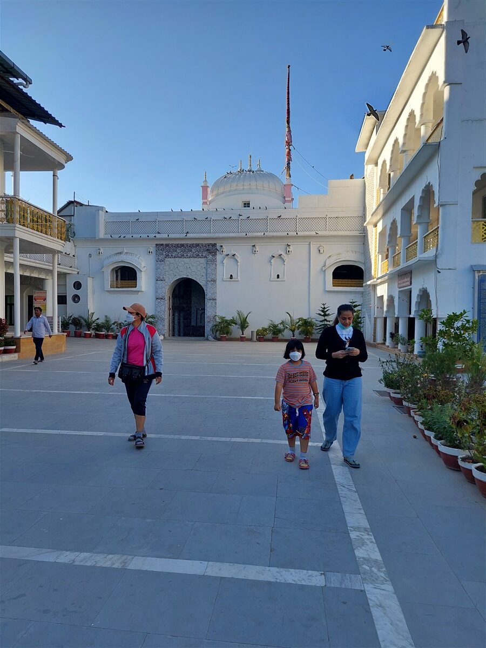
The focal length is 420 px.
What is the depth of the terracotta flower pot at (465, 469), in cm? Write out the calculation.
Edges: (468, 454), (469, 482)
Physical size ≈ 26.5 cm
Size in pixels = √((469 - 468)² + (482 - 454)²) = 28 px
Depth = focal length × physical size / size in pixels = 420 × 26.5 / 28 = 397.5 cm
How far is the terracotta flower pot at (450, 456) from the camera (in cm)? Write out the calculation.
Edges: (438, 444), (462, 454)
Physical size ≈ 25.9 cm
Size in pixels = √((462 - 438)² + (454 - 444)²) = 26 px
Depth = focal length × physical size / size in pixels = 420 × 25.9 / 26 = 418.4 cm
